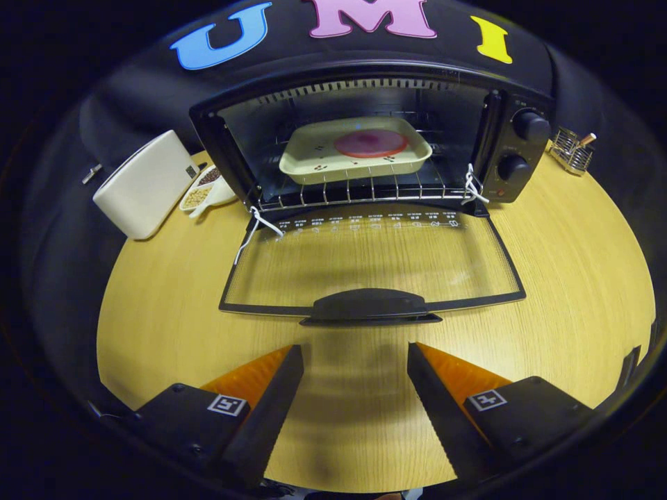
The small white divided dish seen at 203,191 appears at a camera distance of 335 millimetres.
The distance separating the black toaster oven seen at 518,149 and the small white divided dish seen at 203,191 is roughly 447 millimetres.
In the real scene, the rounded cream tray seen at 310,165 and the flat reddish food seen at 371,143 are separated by 75 millimetres, point to point.
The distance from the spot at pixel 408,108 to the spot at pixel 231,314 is 464 millimetres.
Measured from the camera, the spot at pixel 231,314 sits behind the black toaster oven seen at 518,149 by 76 millimetres.
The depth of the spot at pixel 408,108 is 325 millimetres.
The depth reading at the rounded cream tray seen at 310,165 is 217 millimetres.
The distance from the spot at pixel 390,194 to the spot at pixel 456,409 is 216 millimetres.
